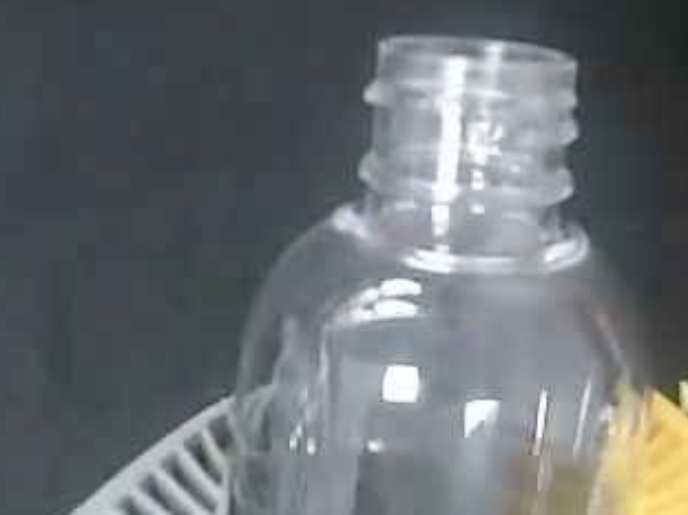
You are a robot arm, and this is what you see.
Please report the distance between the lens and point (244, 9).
Approximately 0.210 m

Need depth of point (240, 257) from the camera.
Approximately 0.226 m

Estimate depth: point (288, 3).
Approximately 0.208 m

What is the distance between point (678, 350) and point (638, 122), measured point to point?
Approximately 0.052 m

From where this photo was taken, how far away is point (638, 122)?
Approximately 0.205 m

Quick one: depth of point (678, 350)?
Approximately 0.218 m

